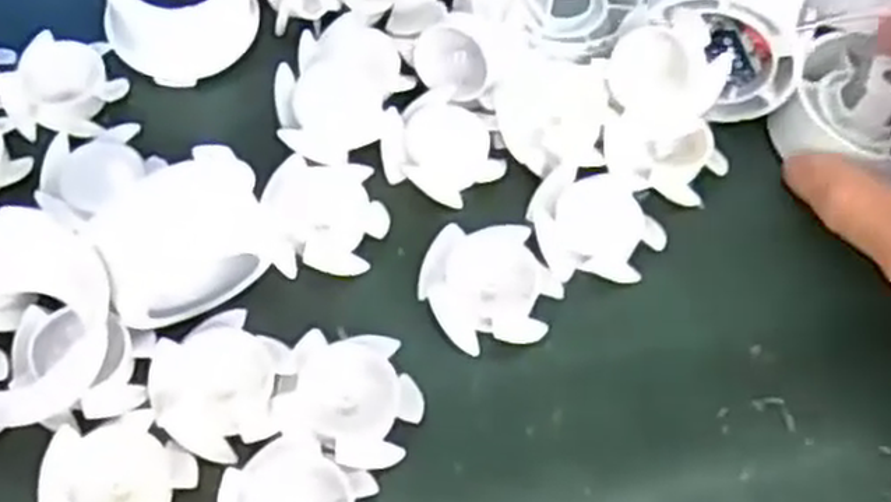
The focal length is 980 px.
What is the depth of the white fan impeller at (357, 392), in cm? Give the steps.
Edge pixels: (273, 400), (424, 399)
Real size ≈ 4.3 cm
Size in pixels = √((424 - 273)² + (400 - 399)²) = 151 px
Distance = focal length · real size / size in pixels = 980 · 4.3 / 151 = 27.9 cm
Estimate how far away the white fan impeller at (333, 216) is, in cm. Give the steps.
Edge pixels: (265, 213), (389, 214)
Real size ≈ 4.0 cm
Size in pixels = √((389 - 265)² + (214 - 213)²) = 124 px
Distance = focal length · real size / size in pixels = 980 · 4.0 / 124 = 31.6 cm
